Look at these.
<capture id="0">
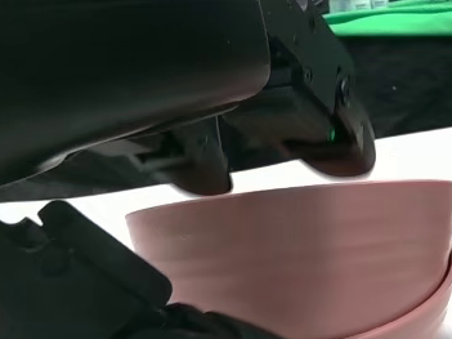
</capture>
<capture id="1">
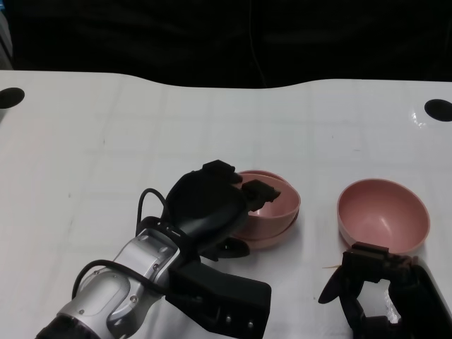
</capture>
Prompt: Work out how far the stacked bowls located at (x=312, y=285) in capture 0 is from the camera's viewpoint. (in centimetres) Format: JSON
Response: {"answer_cm": 13.5}

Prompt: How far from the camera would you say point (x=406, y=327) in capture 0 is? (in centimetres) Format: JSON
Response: {"answer_cm": 14.5}

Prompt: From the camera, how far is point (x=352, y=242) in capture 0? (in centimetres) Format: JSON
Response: {"answer_cm": 13.4}

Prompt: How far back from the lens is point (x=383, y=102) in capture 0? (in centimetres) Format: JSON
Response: {"answer_cm": 85.0}

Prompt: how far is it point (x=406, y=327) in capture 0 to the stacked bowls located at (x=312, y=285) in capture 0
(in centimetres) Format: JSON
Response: {"answer_cm": 3.6}

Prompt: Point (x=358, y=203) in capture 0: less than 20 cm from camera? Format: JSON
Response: {"answer": true}

